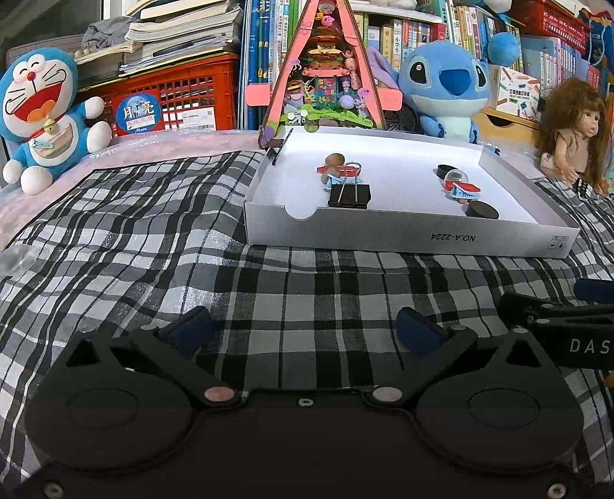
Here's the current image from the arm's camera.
Give me the range from the camera to the surface at (370,221).
A. 185 millimeters B. 317 millimeters
A
The surface at (305,258) — depth?
A. 192 millimeters B. 405 millimeters C. 43 millimeters D. 91 millimeters
A
What is the Euclidean distance between the surface at (135,251) and the surface at (119,185)?
A. 611 millimeters B. 1233 millimeters C. 150 millimeters D. 303 millimeters
C
What is the depth value of the surface at (119,185)?
A. 287 millimeters B. 1277 millimeters C. 605 millimeters
A
Find the depth of the surface at (66,253).
A. 186 millimeters B. 461 millimeters C. 726 millimeters D. 293 millimeters
A
